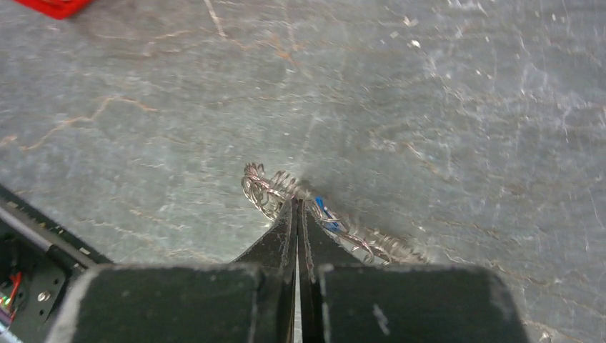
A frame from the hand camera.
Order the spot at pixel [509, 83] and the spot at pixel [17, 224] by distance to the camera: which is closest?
the spot at pixel [509, 83]
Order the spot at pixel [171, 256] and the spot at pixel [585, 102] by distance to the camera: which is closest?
the spot at pixel [585, 102]
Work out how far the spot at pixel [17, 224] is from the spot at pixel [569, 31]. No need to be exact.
roughly 653 mm
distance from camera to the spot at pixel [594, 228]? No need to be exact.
roughly 248 mm
